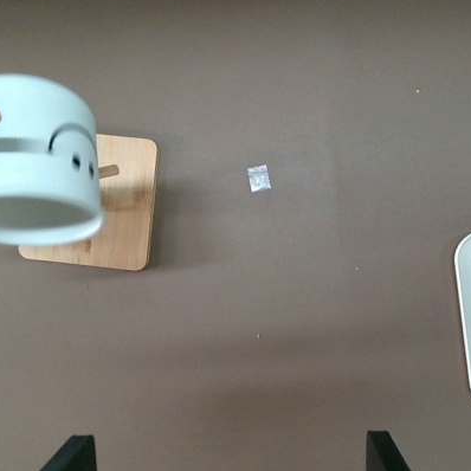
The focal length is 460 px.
Along the gripper's own axes, the cup is offset from the fingertips by 120 mm to the left, 105 mm up and 93 mm forward.
